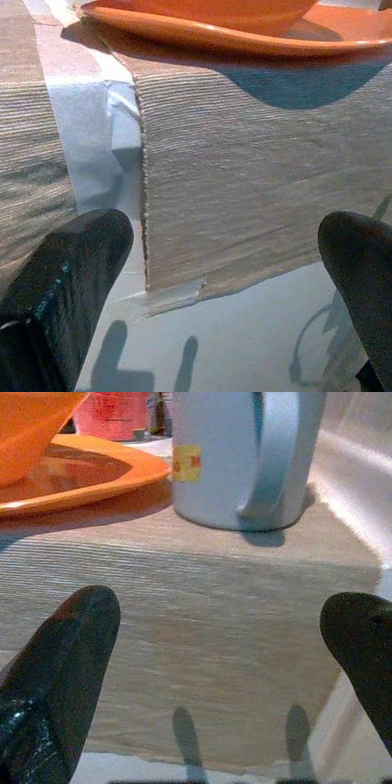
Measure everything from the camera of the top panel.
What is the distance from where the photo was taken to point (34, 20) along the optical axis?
8.59 inches

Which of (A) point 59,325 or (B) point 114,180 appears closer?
(A) point 59,325

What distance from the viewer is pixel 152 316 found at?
0.288 meters

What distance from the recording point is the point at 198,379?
1.405 feet

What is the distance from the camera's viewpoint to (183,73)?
14.7cm

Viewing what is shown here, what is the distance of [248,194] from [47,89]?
5.23 inches

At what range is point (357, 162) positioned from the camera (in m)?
0.242

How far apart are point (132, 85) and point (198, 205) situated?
0.086 metres

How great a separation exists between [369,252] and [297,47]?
10.2cm

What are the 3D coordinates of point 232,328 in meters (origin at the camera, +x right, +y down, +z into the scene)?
(0.040, 0.147, 0.370)

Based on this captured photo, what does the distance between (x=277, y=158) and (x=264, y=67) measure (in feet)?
0.199

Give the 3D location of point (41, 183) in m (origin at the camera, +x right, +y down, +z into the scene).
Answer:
(-0.070, -0.006, 0.149)

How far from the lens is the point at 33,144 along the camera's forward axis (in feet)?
0.452

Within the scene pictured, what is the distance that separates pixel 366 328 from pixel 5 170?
14.0 cm

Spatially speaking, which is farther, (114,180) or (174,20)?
(114,180)

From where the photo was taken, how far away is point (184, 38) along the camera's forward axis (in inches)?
5.69

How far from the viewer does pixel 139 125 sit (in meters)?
0.154

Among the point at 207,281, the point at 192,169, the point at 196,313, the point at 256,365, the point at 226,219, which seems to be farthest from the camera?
the point at 256,365

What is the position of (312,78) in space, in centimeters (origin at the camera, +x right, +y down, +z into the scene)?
(6.1, -6.1, 17.3)

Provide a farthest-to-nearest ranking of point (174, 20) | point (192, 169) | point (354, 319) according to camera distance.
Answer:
point (192, 169)
point (174, 20)
point (354, 319)

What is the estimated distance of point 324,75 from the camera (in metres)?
0.176

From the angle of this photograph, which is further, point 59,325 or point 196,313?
point 196,313

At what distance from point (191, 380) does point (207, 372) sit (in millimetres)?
23
